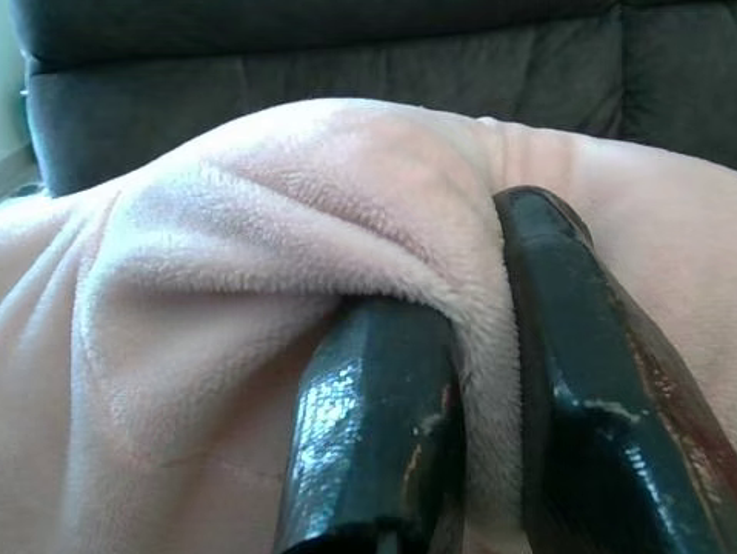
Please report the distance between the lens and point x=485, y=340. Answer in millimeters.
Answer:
Depth: 63 mm.
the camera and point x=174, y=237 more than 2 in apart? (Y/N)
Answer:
Y
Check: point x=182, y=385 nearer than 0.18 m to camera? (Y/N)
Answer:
Y
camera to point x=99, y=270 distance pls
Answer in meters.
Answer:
Estimated at 0.085 m.
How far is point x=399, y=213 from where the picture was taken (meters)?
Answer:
About 0.068 m.
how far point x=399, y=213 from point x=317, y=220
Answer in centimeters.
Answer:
Just about 0.9 cm.
